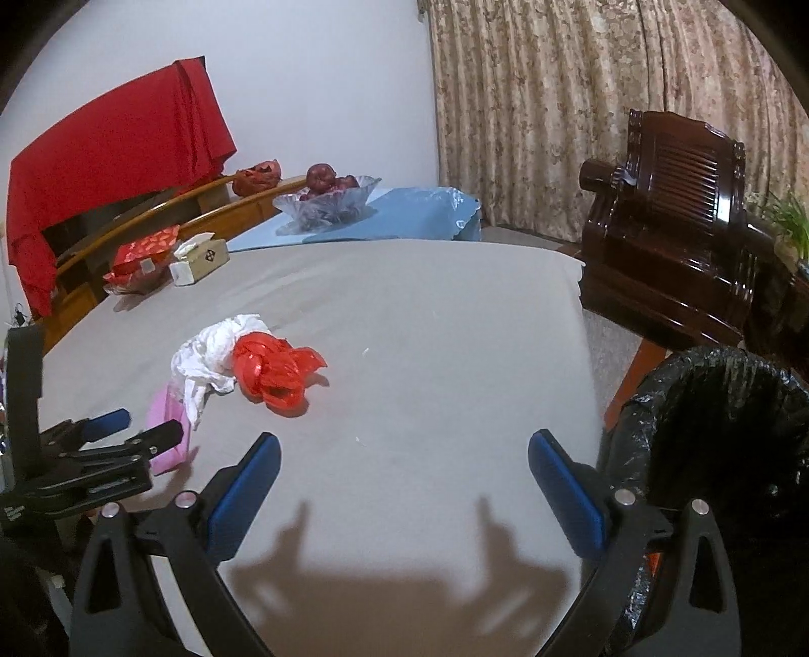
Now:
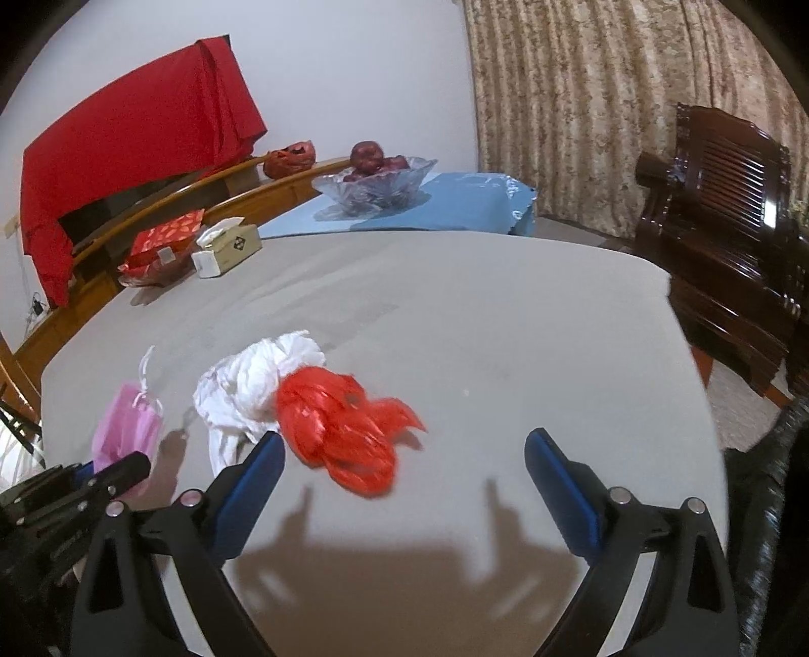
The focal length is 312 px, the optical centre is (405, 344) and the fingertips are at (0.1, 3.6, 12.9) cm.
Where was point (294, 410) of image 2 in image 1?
[243, 358]
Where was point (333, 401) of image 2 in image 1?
[269, 350]
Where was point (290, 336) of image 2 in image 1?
[245, 316]
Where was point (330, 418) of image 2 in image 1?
[265, 360]
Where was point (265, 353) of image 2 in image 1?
[227, 326]
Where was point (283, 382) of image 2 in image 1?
[237, 342]
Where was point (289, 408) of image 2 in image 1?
[241, 358]
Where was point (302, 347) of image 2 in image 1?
[254, 324]
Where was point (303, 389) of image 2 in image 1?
[250, 344]
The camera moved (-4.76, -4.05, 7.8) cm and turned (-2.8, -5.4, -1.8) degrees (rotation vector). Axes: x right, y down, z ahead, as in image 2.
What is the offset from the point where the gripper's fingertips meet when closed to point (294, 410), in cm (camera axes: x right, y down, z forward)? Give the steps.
In image 1: (243, 358)
Lens distortion: large, but it mostly cancels out here
Without the rotation = (243, 358) rotated by (2.8, 5.4, 1.8) degrees = (279, 338)
Disparity in y = 338 - 410 = -72 px
Pixels from centre = 338 - 344 = -6 px
Depth = (focal length × move down - pixels from centre × move ahead) / disparity = (312 × (-4.05) - (-6) × 7.8) / (-72) = (-1263.6 - (-46.8)) / (-72) = -1216.8 / (-72) = 16.9 cm
Right of the camera ≈ -6.3 cm
Down from the camera ≈ 3.8 cm
Offset = (right, down, depth) - fingertips = (-6.3, 3.8, 16.9) - (0.1, 3.6, 12.9) = (-6.4, 0.2, 4.0) cm
Between the fingers? no
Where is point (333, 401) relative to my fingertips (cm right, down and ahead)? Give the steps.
In image 1: (269, 350)
Lens distortion: small
Without the rotation = (269, 350) rotated by (2.8, 5.4, 1.8) degrees = (303, 331)
Disparity in y = 331 - 401 = -70 px
Pixels from centre = 331 - 344 = -13 px
Depth = (focal length × move down - pixels from centre × move ahead) / disparity = (312 × (-4.05) - (-13) × 7.8) / (-70) = (-1263.6 - (-101.4)) / (-70) = -1162.2 / (-70) = 16.6 cm
Right of the camera = (x - centre x) × depth / focal length = (333 - 405) × 16.6 / 312 = -3.8 cm
Down from the camera = (y - centre y) × depth / focal length = (401 - 344) × 16.6 / 312 = 3.0 cm
Offset = (right, down, depth) - fingertips = (-3.8, 3.0, 16.6) - (0.1, 3.6, 12.9) = (-3.9, -0.6, 3.7) cm
Between the fingers? no
